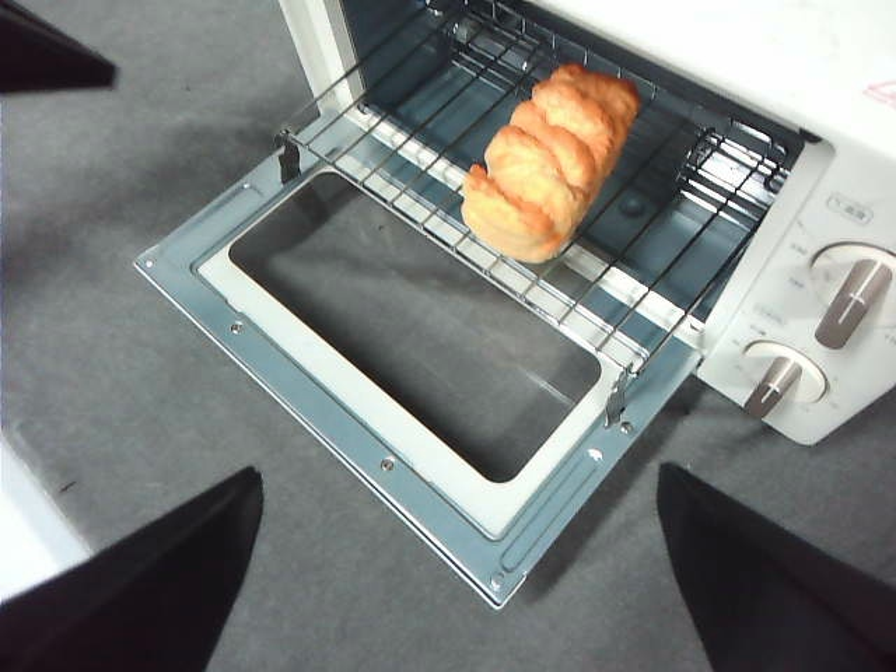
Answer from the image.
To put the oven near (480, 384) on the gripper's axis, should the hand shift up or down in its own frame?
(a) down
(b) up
a

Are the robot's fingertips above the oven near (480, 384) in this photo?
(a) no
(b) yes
a

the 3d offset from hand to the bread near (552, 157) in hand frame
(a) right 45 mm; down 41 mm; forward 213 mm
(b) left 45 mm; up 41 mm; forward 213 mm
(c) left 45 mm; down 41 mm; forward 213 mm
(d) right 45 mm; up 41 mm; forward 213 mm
d

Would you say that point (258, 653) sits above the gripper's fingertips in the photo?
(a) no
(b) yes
a

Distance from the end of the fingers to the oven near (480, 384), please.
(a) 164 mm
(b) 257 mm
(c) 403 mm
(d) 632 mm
b

